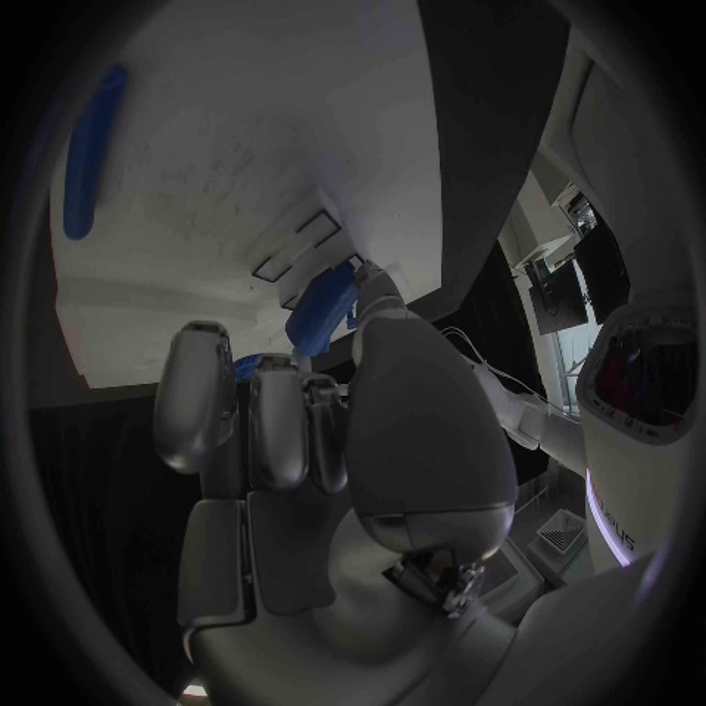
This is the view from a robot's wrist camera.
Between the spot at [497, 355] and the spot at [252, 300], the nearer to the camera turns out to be the spot at [252, 300].
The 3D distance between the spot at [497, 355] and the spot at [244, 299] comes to 142.8 centimetres.
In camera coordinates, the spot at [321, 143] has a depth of 6.6 centimetres.
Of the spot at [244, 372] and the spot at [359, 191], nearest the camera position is the spot at [359, 191].
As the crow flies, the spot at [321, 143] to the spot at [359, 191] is 3.6 centimetres.
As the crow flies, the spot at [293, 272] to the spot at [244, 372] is 22.1 centimetres.
